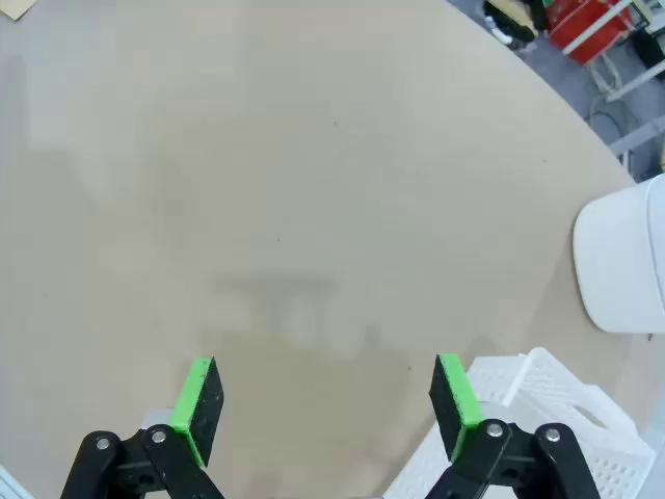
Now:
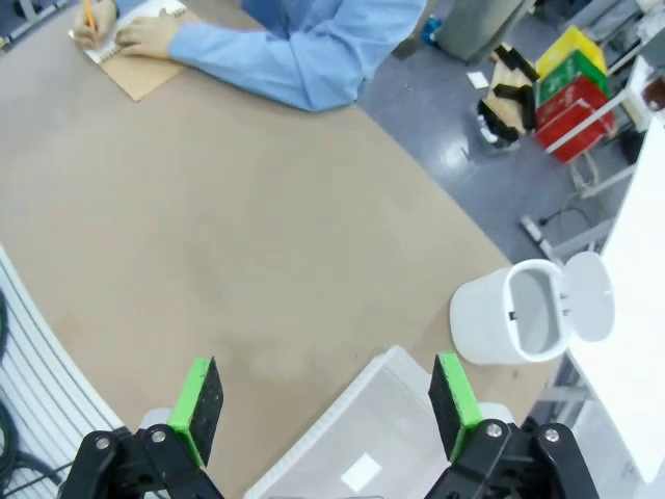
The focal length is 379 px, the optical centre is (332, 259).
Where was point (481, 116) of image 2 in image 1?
[489, 17]
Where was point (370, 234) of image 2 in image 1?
[433, 131]
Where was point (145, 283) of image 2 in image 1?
[39, 291]
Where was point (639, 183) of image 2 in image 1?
out of view
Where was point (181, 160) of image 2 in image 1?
[81, 67]
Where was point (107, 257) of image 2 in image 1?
out of view
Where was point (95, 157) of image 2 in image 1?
out of view
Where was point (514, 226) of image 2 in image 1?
hidden
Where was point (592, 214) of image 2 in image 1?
[621, 119]
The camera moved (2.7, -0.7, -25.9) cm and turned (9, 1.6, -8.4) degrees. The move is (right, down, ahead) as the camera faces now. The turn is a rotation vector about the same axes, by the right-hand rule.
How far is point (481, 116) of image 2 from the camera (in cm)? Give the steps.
Match in image 1: (489, 17)
Lens distortion: too large to triangulate
Estimated depth: about 176.3 cm
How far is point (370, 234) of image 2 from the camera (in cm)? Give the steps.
Match in image 1: (433, 131)
Lens distortion: too large to triangulate
Estimated depth: about 55.6 cm
